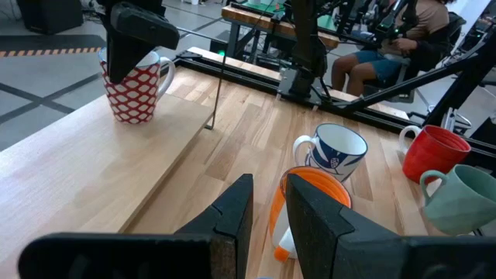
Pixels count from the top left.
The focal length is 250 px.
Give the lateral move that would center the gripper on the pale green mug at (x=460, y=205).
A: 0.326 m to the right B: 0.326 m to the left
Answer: A
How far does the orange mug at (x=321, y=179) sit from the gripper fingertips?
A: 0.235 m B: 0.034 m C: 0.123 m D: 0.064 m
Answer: A
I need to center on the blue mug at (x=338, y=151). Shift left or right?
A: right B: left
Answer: A
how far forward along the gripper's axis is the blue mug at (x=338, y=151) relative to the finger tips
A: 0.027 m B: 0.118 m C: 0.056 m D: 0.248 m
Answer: D
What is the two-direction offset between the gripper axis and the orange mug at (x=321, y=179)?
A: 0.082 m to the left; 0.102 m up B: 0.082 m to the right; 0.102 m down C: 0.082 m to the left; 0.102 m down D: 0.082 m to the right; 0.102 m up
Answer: B
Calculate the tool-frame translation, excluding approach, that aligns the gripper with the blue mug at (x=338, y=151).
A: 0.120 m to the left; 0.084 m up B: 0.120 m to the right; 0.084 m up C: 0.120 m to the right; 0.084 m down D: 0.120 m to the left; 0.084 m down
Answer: C
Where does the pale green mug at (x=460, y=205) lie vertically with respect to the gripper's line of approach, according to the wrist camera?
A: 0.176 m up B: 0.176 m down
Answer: B
